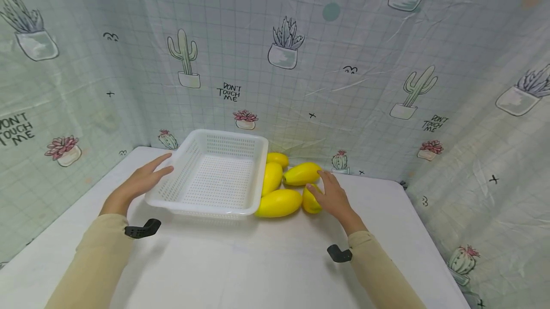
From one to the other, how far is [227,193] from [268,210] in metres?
0.145

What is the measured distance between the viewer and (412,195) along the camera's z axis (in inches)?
28.26

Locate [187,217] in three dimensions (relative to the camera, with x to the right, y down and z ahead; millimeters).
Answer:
(-237, 181, 533)

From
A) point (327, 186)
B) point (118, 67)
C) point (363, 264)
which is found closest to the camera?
point (363, 264)

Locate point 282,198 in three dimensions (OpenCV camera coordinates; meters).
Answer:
(0.015, 0.133, 0.579)

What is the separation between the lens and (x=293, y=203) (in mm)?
582

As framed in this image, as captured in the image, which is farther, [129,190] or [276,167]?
[276,167]

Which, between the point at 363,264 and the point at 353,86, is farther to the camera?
the point at 353,86

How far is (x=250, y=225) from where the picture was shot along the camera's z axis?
1.792 feet

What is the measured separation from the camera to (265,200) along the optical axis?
1.876 ft

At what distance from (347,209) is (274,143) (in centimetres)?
35.4

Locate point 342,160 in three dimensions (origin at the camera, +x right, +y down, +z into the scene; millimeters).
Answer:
(243, 20, 747)

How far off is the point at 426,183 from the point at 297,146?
1.479 ft

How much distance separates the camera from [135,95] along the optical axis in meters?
0.617

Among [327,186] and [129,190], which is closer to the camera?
[129,190]

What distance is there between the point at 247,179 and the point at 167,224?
0.262 m

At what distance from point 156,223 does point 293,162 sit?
19.43 inches

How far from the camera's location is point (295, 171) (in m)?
0.655

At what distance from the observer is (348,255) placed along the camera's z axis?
42.5 centimetres

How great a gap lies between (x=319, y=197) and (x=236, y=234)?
0.239m

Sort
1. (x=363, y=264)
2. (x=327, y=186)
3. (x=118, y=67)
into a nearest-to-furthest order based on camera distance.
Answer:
(x=363, y=264), (x=327, y=186), (x=118, y=67)

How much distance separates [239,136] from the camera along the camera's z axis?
2.378 feet

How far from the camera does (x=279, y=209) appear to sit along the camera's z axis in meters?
0.569
